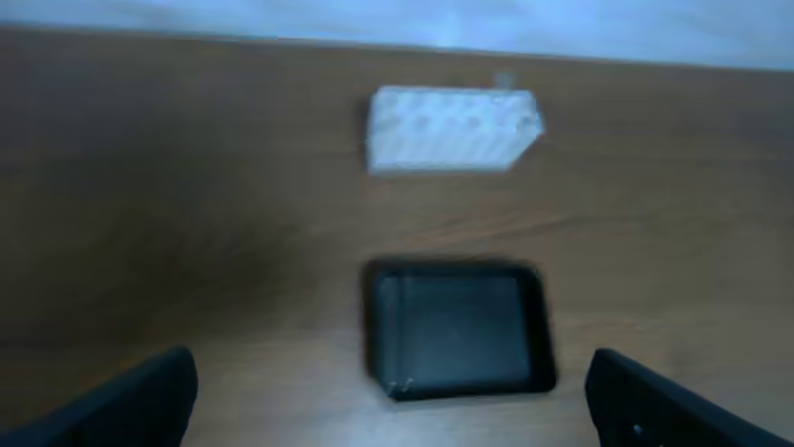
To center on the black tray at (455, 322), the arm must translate right.
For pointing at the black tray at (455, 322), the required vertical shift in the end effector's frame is down.
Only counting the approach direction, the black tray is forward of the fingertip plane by 28 cm.
